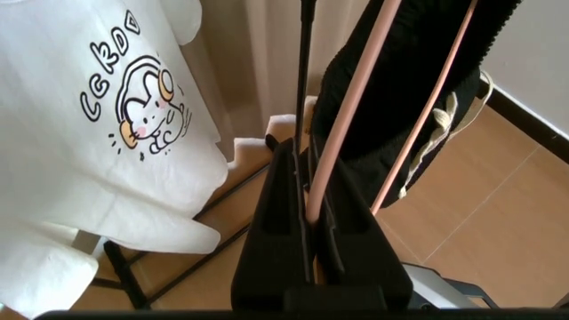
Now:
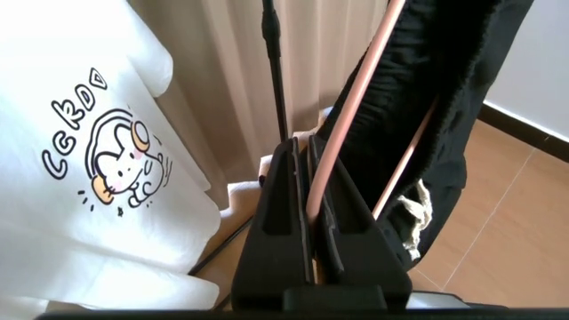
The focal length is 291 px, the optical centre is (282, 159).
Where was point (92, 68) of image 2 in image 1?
[128, 11]
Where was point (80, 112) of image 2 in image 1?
[114, 56]
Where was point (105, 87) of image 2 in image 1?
[138, 32]
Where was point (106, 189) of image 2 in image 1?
[131, 134]
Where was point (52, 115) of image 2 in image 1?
[90, 57]
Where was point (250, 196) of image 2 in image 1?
[254, 152]
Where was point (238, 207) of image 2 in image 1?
[243, 161]
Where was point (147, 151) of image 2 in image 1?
[170, 101]
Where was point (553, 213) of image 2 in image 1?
[540, 209]
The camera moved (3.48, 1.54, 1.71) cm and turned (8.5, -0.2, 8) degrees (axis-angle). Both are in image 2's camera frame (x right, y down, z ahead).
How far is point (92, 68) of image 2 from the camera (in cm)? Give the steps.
Same point in image 1: (128, 11)
Lens distortion: small
Without the rotation = (128, 11) rotated by (-8.5, 0.2, -8) degrees = (123, 83)
Parallax in x = 123 - 92 = 31 px
Pixels from centre = 123 - 282 = -159 px
Depth = (focal length * move right - pixels from centre * move ahead) / parallax = (291 * 3.48 - (-159) * 1.71) / 31 = (1012.68 - (-271.89)) / 31 = 1284.57 / 31 = 41.4 cm
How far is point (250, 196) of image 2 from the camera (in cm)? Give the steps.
Same point in image 1: (254, 152)
Lens distortion: small
Without the rotation = (254, 152) rotated by (-8.5, 0.2, -8) degrees = (257, 199)
Parallax in x = 257 - 250 = 7 px, too small to triangulate
Estimated depth ~ 128.4 cm
